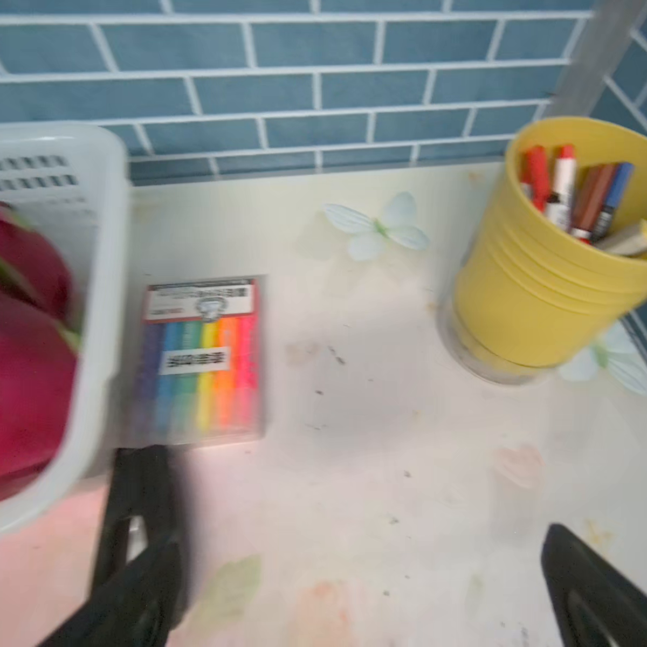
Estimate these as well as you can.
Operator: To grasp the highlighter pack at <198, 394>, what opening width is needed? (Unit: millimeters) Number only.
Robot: 97
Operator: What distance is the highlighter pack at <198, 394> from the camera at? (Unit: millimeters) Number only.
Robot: 284
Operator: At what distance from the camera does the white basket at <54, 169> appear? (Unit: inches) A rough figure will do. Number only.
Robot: 11
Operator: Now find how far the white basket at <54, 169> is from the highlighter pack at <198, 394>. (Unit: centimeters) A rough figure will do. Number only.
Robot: 21
